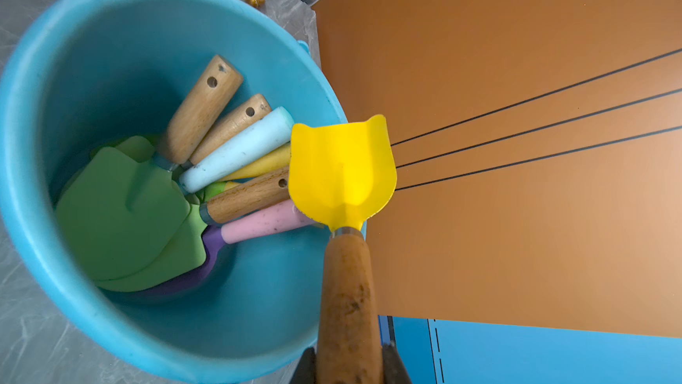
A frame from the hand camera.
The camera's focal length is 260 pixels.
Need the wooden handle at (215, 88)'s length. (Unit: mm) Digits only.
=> 80
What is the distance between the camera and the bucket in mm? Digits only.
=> 137
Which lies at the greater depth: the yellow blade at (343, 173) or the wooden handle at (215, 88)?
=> wooden handle
